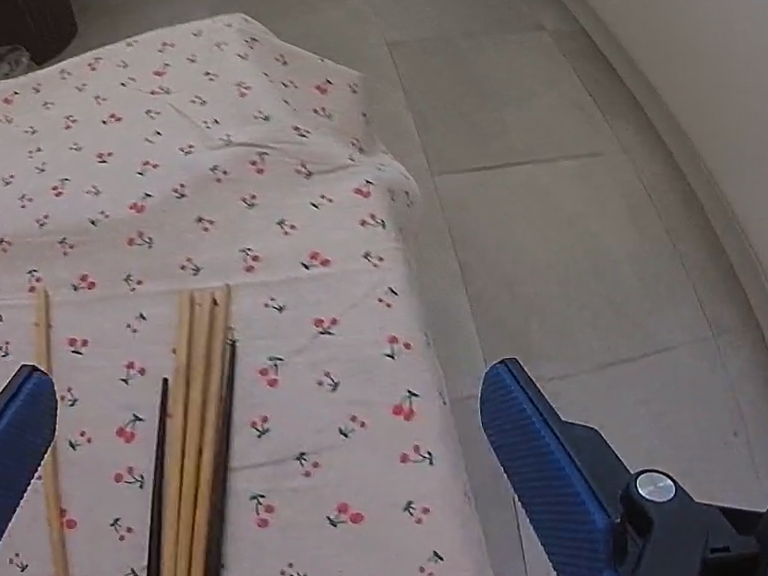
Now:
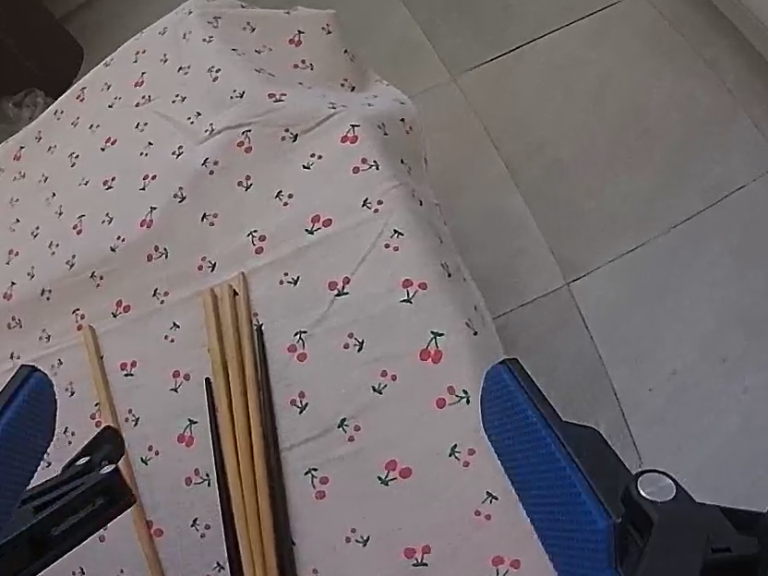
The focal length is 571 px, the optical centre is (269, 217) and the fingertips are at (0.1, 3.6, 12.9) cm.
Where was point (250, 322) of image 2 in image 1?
[225, 335]
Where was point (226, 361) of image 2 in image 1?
[191, 367]
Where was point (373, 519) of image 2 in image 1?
[314, 557]
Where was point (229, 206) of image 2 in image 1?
[228, 217]
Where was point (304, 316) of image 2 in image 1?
[282, 343]
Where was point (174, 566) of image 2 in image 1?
[81, 562]
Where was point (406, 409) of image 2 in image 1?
[369, 457]
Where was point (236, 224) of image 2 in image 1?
[231, 237]
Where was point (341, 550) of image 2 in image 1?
out of view
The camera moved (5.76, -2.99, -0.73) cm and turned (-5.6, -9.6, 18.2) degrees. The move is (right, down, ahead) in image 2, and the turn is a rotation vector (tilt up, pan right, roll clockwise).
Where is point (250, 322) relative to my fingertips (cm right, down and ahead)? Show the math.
Match in image 1: (225, 335)
Lens distortion: small
Without the rotation = (225, 335) rotated by (5.6, 9.6, -18.2) degrees = (349, 272)
Parallax in x = 349 − 250 = 99 px
Pixels from centre = 349 − 269 = 80 px
Depth = (focal length × move right − pixels from centre × move ahead) ÷ parallax = (571 × 5.76 − 80 × (-0.73)) ÷ 99 = (3288.96 − (-58.4)) ÷ 99 = 3347.36 ÷ 99 = 33.8 cm
Right of the camera = (x − centre x) × depth ÷ focal length = (250 − 269) × 33.8 ÷ 571 = -1.1 cm
Down from the camera = (y − centre y) × depth ÷ focal length = (322 − 217) × 33.8 ÷ 571 = 6.2 cm
Offset = (right, down, depth) − fingertips = (-1.1, 6.2, 33.8) − (0.1, 3.6, 12.9) = (-1.2, 2.6, 20.9) cm
Between the fingers? no
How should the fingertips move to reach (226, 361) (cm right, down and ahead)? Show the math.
Match in image 1: (191, 367)
Lens distortion: small
Without the rotation = (191, 367) rotated by (5.6, 9.6, -18.2) degrees = (327, 311)
Parallax in x = 327 − 226 = 101 px
Pixels from centre = 327 − 269 = 58 px
Depth = (focal length × move right − pixels from centre × move ahead) ÷ parallax = (571 × 5.76 − 58 × (-0.73)) ÷ 101 = (3288.96 − (-42.34)) ÷ 101 = 3331.3 ÷ 101 = 33.0 cm
Right of the camera ≈ -2.6 cm
Down from the camera ≈ 8.5 cm
Offset = (right, down, depth) − fingertips = (-2.6, 8.5, 33.0) − (0.1, 3.6, 12.9) = (-2.7, 4.9, 20.1) cm
Between the fingers? no
